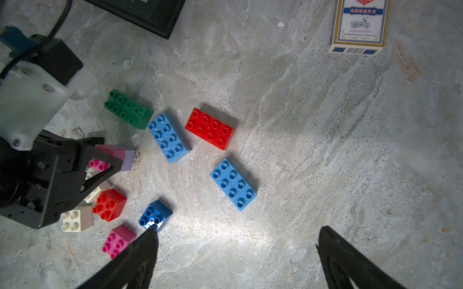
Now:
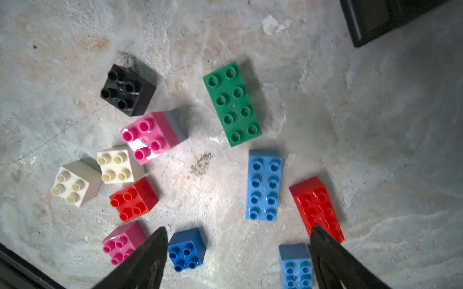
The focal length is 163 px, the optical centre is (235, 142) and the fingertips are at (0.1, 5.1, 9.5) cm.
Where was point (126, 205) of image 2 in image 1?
[104, 209]
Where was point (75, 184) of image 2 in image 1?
[72, 215]
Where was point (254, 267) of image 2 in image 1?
[210, 201]
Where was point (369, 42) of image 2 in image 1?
[170, 31]
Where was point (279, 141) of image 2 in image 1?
[166, 108]
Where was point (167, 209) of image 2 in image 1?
[134, 201]
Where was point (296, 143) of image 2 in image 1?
[176, 102]
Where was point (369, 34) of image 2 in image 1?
[164, 28]
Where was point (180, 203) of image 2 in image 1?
[139, 190]
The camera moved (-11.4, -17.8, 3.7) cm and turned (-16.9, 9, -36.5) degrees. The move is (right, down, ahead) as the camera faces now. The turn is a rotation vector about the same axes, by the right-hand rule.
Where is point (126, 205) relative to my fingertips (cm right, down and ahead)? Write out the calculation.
Match in image 1: (104, 209)
Lens distortion: small
With the camera's turn undone = (104, 209) rotated by (16.9, -9, 36.5) degrees = (55, 55)
Shift in y = 55 - 205 = -150 px
Pixels from centre = 55 - 142 = -87 px
Depth = (focal length * move down - pixels from centre * move ahead) / shift = (163 * (-17.8) - (-87) * 3.7) / (-150) = (-2901.4 - (-321.9)) / (-150) = -2579.5 / (-150) = 17.2 cm
Right of the camera: about -11.6 cm
Down from the camera: about 6.3 cm
Offset = (right, down, depth) - fingertips = (-11.6, 6.3, 17.2) - (0.1, 5.1, 9.5) = (-11.7, 1.2, 7.7) cm
If I closed now, would that point be between the fingertips? no
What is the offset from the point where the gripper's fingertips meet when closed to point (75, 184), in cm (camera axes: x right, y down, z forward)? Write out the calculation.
Match in image 1: (72, 215)
Lens distortion: small
With the camera's turn undone = (72, 215) rotated by (16.9, -9, 36.5) degrees = (10, 34)
Shift in y = 34 - 184 = -150 px
Pixels from centre = 34 - 142 = -108 px
Depth = (focal length * move down - pixels from centre * move ahead) / shift = (163 * (-17.8) - (-108) * 3.7) / (-150) = (-2901.4 - (-399.6)) / (-150) = -2501.8 / (-150) = 16.7 cm
Right of the camera: about -16.5 cm
Down from the camera: about 4.1 cm
Offset = (right, down, depth) - fingertips = (-16.5, 4.1, 16.7) - (0.1, 5.1, 9.5) = (-16.6, -1.0, 7.2) cm
If I closed now, would that point be between the fingertips? no
